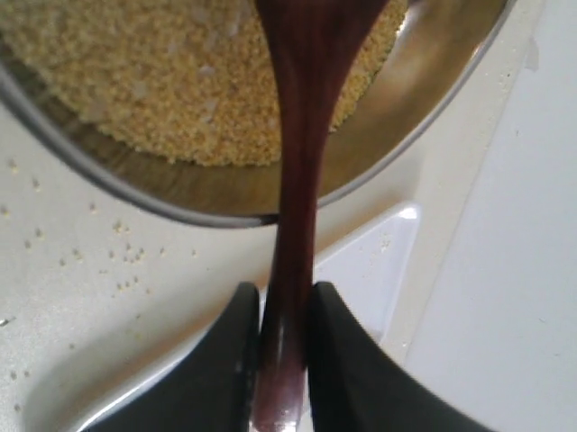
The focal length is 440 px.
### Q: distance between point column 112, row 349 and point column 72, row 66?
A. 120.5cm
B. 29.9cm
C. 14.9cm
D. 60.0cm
C.

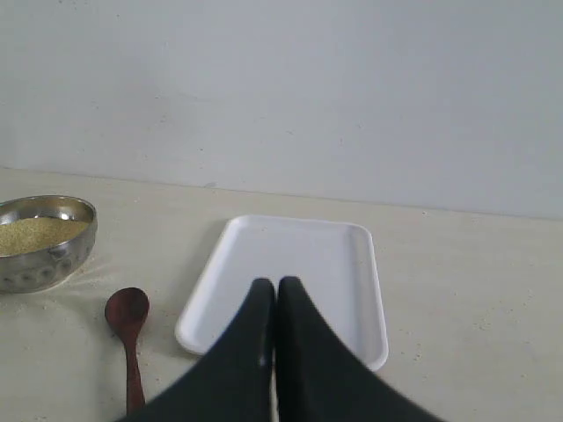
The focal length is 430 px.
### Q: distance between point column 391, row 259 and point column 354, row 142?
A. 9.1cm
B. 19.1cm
B.

